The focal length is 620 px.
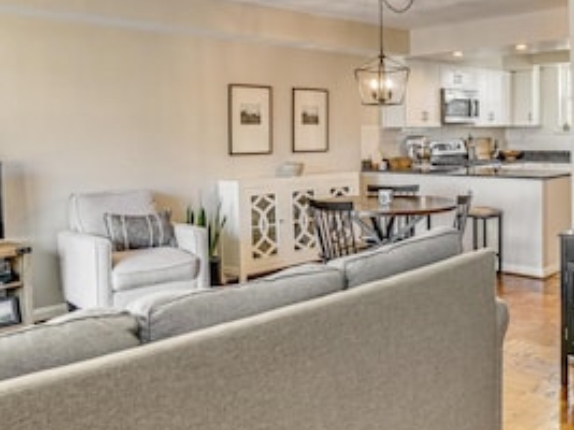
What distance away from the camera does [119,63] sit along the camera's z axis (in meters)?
5.08

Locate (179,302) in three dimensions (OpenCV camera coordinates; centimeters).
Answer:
(-26, 21, 166)

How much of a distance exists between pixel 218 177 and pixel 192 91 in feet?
2.69

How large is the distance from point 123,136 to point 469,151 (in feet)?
14.7

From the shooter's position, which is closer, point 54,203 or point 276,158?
point 54,203

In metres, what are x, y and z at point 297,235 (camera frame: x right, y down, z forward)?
(0.13, 0.17, 6.04)

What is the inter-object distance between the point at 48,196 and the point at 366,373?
3.60 metres

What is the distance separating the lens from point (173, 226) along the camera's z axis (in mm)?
4994

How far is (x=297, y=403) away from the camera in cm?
171

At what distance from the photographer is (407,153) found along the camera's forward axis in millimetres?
7492

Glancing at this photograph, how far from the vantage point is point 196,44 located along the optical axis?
217 inches

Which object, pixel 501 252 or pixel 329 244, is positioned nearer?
pixel 329 244

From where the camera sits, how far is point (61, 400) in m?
1.34

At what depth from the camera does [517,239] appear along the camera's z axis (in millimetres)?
5482

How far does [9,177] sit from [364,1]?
3.07m

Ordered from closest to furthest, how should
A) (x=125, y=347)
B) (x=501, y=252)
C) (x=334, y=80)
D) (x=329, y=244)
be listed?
(x=125, y=347) < (x=329, y=244) < (x=501, y=252) < (x=334, y=80)

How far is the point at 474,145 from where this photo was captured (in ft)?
26.0

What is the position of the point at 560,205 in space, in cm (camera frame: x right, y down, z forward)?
(255, -9, 555)

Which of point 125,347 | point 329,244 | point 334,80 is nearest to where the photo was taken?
point 125,347

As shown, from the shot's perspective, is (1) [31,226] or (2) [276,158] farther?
(2) [276,158]

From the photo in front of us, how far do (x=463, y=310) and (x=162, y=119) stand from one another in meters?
3.77

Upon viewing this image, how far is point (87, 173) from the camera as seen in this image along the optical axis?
197 inches

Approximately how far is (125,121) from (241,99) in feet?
3.79
